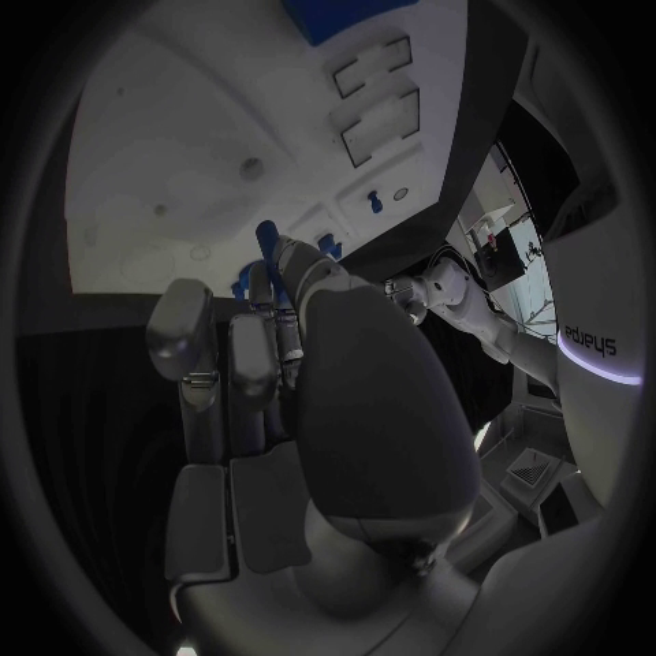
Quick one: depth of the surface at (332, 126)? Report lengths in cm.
11 centimetres
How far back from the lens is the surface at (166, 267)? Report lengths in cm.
15 centimetres
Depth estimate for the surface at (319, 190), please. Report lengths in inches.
7 inches
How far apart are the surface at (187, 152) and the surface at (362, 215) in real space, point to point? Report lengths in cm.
22 centimetres
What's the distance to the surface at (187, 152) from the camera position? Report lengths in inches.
3 inches
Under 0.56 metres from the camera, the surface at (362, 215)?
yep
